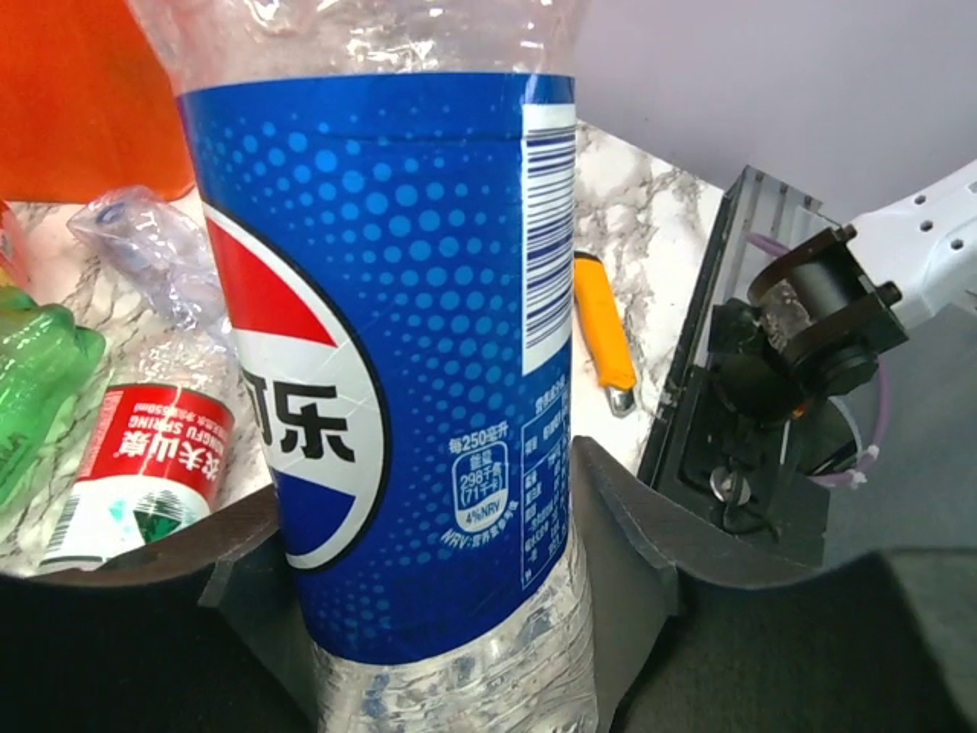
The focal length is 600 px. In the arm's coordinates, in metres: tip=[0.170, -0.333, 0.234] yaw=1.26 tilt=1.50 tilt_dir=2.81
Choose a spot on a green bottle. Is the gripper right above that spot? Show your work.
Green bottle: at (49, 355)
Going straight down, the gripper lands at: (466, 449)
Gap right in the picture ≈ -0.189 m
Gap up in the picture ≈ 0.114 m
Picture right, in the arm's axes = (cos(yaw), sin(yaw)) = (cos(1.26), sin(1.26)) = (0.306, 0.952)
Picture up, in the arm's axes = (-sin(yaw), cos(yaw)) = (-0.952, 0.306)
Move = gap right * picture right + gap up * picture up = -0.189 * (0.306, 0.952) + 0.114 * (-0.952, 0.306) = (-0.166, -0.145) m
Target = tip + move = (0.170, -0.333) + (-0.166, -0.145) = (0.004, -0.478) m
Length of the move = sqrt((-0.166)^2 + (-0.145)^2) = 0.220 m
Lined up (within 0.02 m)? 0.220 >= 0.02, so no
